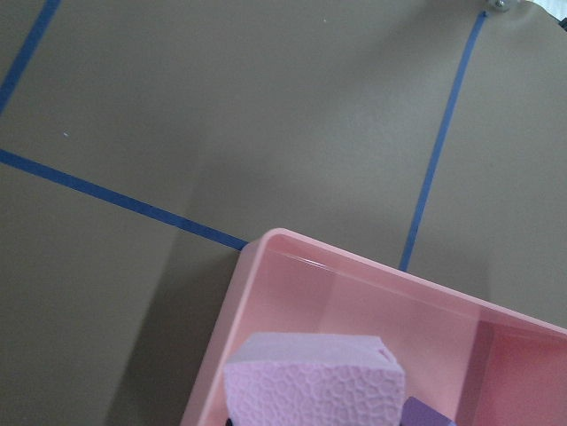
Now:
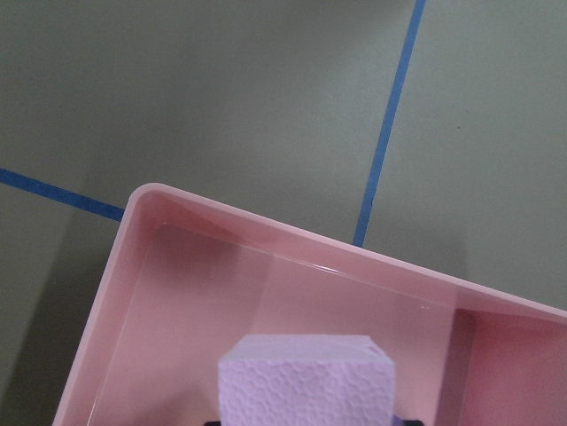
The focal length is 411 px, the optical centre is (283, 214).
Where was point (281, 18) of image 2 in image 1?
[350, 66]
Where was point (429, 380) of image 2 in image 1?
[454, 378]
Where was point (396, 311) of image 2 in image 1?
[431, 321]
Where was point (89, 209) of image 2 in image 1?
[192, 230]
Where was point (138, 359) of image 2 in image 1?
hidden
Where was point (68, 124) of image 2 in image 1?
[175, 157]
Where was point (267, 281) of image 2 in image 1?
[332, 295]
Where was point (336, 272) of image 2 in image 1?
[386, 288]
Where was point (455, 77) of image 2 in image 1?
[490, 123]
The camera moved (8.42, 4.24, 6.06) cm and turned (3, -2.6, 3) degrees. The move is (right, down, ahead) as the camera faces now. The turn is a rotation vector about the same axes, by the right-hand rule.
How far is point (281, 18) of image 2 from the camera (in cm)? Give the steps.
Match in image 1: (350, 66)
Lens distortion: small
With the camera's turn undone = (350, 66) rotated by (-3, 2.6, -3) degrees = (361, 85)
Disparity in x = 361 - 281 = 80 px
Pixels from centre = 361 - 283 = 78 px
Depth = (focal length · move right - pixels from centre · move ahead) / disparity = (411 · 8.42 - 78 · 6.06) / 80 = (3460.62 - 472.68) / 80 = 2987.94 / 80 = 37.3 cm
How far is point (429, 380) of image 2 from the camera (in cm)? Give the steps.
Match in image 1: (454, 378)
Lens distortion: small
With the camera's turn undone = (454, 378) rotated by (-3, 2.6, -3) degrees = (490, 397)
Disparity in x = 490 - 429 = 61 px
Pixels from centre = 490 - 283 = 207 px
Depth = (focal length · move right - pixels from centre · move ahead) / disparity = (411 · 8.42 - 207 · 6.06) / 61 = (3460.62 - 1254.42) / 61 = 2206.2 / 61 = 36.2 cm
